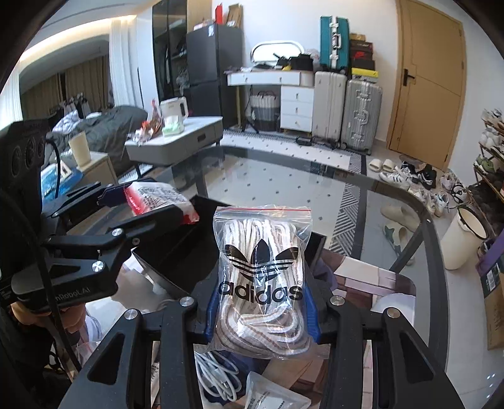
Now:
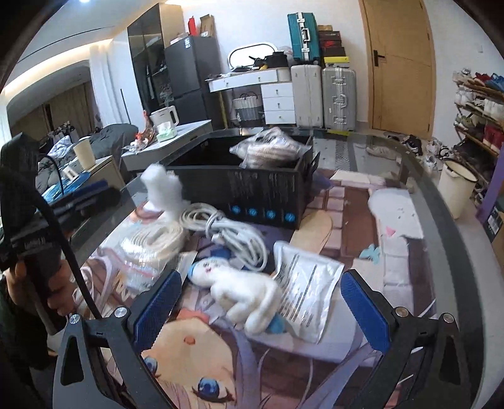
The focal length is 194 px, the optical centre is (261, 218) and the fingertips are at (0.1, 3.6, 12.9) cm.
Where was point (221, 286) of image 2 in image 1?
out of view
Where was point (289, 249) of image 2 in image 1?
[261, 387]
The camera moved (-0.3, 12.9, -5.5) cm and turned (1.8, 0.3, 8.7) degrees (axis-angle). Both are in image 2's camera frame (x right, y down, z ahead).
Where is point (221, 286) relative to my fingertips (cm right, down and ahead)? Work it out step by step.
In image 1: out of view, so can't triangulate
Estimated depth ≈ 13.2 cm
Right of the camera ≈ -2.9 cm
Down from the camera ≈ 5.0 cm
Offset = (right, down, depth) - fingertips = (-2.9, 5.0, 13.2) - (0.1, 3.6, 12.9) = (-3.0, 1.4, 0.3) cm
Between the fingers? maybe
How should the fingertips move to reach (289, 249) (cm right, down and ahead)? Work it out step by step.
In image 1: (261, 387)
Lens distortion: too large to triangulate
Estimated depth ≈ 18.0 cm
Right of the camera ≈ 2.7 cm
Down from the camera ≈ 3.0 cm
Offset = (right, down, depth) - fingertips = (2.7, 3.0, 18.0) - (0.1, 3.6, 12.9) = (2.6, -0.6, 5.1) cm
Between the fingers? no
